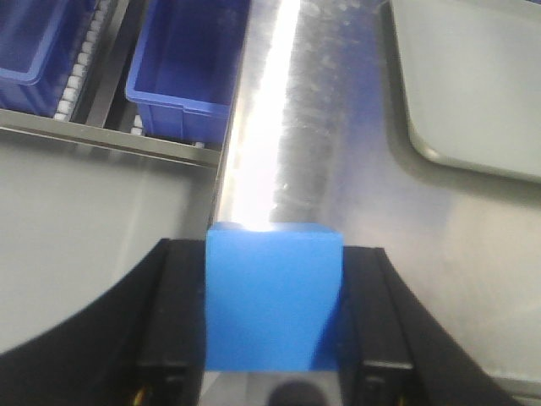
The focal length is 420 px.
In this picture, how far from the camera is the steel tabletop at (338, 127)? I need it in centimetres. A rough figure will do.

32 cm

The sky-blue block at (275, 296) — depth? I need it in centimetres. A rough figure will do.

10 cm

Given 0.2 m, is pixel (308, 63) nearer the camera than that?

no

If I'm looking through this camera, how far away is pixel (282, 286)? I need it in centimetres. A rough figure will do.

10 cm

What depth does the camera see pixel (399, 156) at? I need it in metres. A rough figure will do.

0.31 m

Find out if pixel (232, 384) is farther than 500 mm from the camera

no

